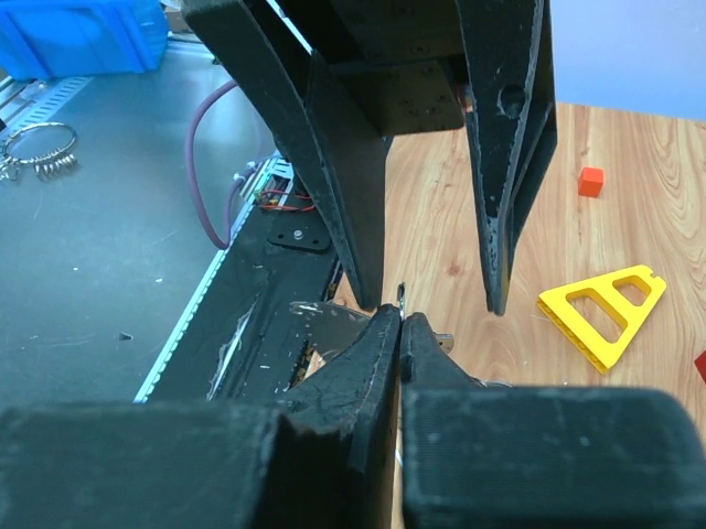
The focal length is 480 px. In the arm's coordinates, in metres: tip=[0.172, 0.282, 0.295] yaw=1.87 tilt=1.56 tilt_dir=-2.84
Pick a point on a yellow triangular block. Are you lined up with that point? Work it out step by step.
Yellow triangular block: at (600, 349)
Where the gripper would land if lowered vertically: (394, 511)
Error right in the picture ≈ 0.186 m
Error up in the picture ≈ 0.135 m
Picture right, in the arm's axes = (cos(yaw), sin(yaw)) = (cos(1.87), sin(1.87)) = (-0.295, 0.956)
Picture up, in the arm's axes = (-sin(yaw), cos(yaw)) = (-0.956, -0.295)
Move = error right · picture right + error up · picture up = 0.186 · (-0.295, 0.956) + 0.135 · (-0.956, -0.295) = (-0.184, 0.138) m
New position = tip + move = (0.172, 0.282) + (-0.184, 0.138) = (-0.012, 0.420) m
Length of the move = √((-0.184)² + 0.138²) = 0.230 m
Lined up (within 0.02 m)? 0.230 ≥ 0.02, so no
